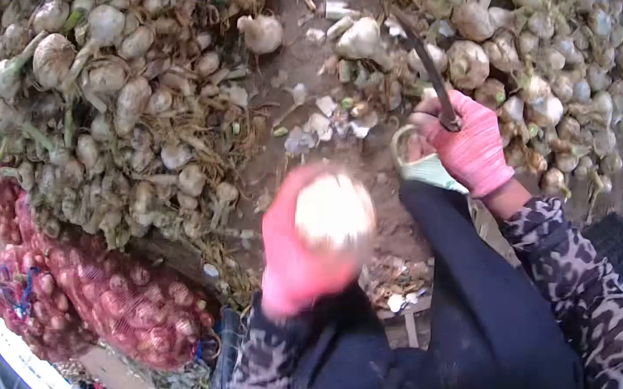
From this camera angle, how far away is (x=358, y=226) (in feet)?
0.58

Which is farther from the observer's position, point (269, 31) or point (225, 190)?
point (225, 190)

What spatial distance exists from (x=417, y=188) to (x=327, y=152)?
0.614 feet

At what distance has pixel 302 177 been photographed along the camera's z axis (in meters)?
0.20

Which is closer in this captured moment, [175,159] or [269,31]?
[269,31]

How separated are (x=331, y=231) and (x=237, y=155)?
30.9 cm

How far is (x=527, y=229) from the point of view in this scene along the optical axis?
0.19 m

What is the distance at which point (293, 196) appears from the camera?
19.6 centimetres

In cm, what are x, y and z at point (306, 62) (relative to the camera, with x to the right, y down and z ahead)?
(-1.1, -19.2, 35.9)

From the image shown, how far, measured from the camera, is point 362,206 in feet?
0.60

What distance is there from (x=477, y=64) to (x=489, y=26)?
66mm

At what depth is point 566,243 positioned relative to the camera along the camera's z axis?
0.17 metres

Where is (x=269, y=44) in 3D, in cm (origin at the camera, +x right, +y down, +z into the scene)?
(-6.2, -20.0, 31.8)

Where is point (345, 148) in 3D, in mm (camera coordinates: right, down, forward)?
(54, -72, 416)

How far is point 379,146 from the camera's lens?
41.0cm

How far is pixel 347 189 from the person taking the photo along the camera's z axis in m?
0.19

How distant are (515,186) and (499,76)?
0.743ft

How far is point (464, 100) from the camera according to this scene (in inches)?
8.01

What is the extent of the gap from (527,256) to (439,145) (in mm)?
154

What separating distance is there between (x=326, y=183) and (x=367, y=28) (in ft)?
0.76
